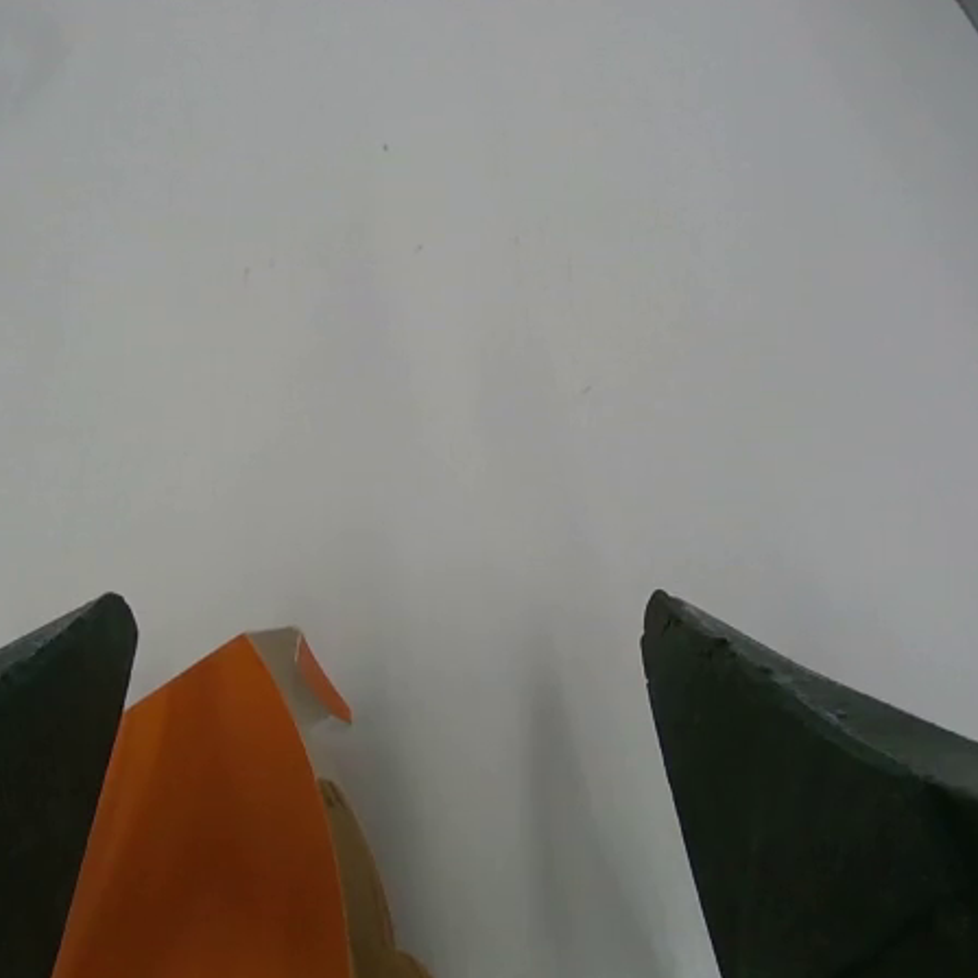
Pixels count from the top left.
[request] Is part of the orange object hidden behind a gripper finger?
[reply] Yes, its left side is.
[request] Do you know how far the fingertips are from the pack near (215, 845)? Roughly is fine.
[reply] about 2 in
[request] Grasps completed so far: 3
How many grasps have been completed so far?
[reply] So far, 3 grasps have been completed.
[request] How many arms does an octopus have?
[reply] An octopus has eight arms.
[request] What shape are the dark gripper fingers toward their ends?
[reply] Tapered, with rounded tips
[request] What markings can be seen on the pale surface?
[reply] The pale surface has a few tiny dark specks scattered on it.
